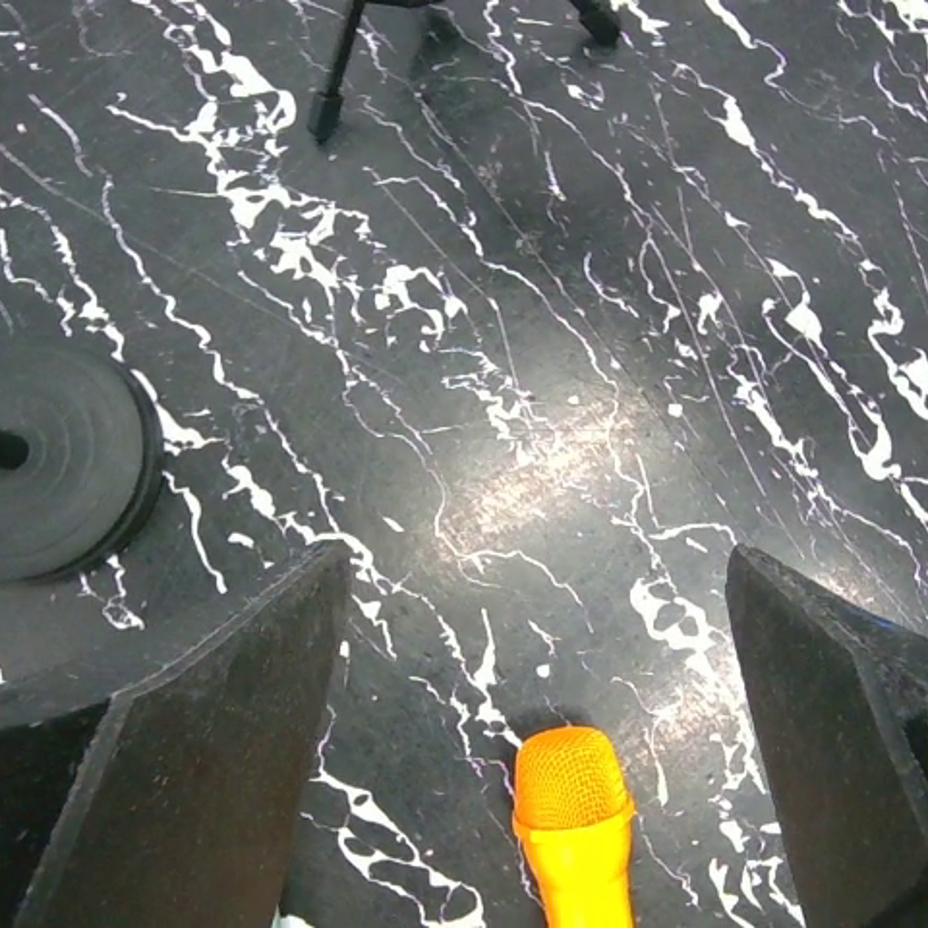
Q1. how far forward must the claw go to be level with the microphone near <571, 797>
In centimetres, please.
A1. approx. 0.9 cm

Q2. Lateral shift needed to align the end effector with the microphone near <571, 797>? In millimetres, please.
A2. 11 mm right

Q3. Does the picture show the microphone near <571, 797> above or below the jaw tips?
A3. below

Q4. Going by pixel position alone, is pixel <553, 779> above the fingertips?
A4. no

